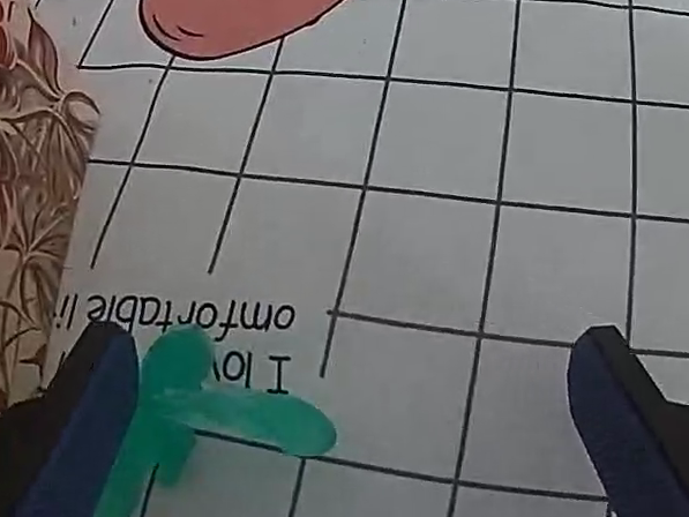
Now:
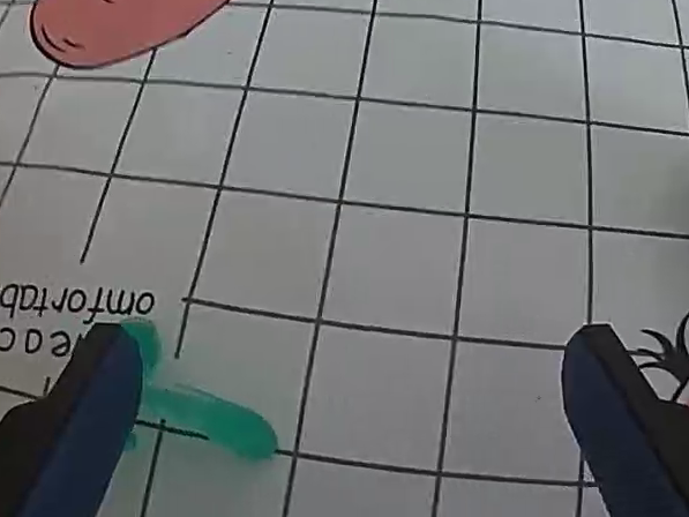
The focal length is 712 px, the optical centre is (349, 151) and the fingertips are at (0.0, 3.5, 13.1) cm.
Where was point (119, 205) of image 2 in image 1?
[250, 209]
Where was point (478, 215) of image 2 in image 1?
[646, 215]
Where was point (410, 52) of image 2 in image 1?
[561, 39]
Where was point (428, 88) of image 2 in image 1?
[585, 77]
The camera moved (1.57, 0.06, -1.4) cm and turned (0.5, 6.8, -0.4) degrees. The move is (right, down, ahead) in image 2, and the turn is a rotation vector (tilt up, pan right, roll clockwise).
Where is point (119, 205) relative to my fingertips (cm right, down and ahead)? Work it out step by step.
Match in image 1: (250, 209)
Lens distortion: too large to triangulate
Depth: about 16.7 cm
Right of the camera: about -5.6 cm
Down from the camera: about 1.3 cm
Offset = (right, down, depth) - fingertips = (-5.6, 1.3, 16.7) - (0.0, 3.5, 13.1) = (-5.6, -2.2, 3.6) cm
Between the fingers? no
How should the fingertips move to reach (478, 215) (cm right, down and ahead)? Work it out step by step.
Match in image 1: (646, 215)
Lens distortion: too large to triangulate
Depth: about 16.0 cm
Right of the camera = (x - centre x) * depth / focal length = (478 - 349) * 16.0 / 712 = 2.9 cm
Down from the camera = (y - centre y) * depth / focal length = (215 - 151) * 16.0 / 712 = 1.4 cm
Offset = (right, down, depth) - fingertips = (2.9, 1.4, 16.0) - (0.0, 3.5, 13.1) = (2.9, -2.1, 2.9) cm
Between the fingers? no
